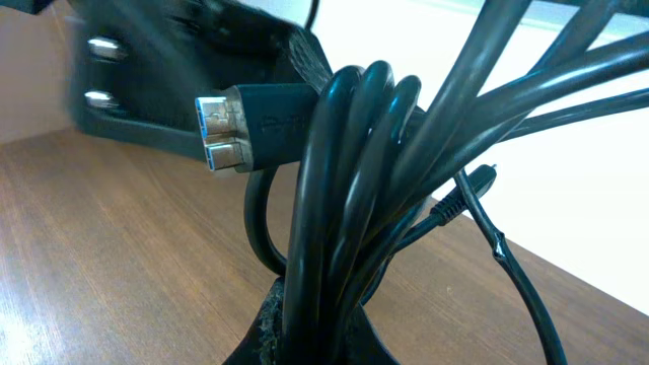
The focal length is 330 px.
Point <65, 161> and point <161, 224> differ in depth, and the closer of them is point <161, 224>.
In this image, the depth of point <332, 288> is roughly 74mm.
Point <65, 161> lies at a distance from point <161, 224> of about 322mm.
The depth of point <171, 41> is 110mm.
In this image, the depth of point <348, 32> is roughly 710mm.
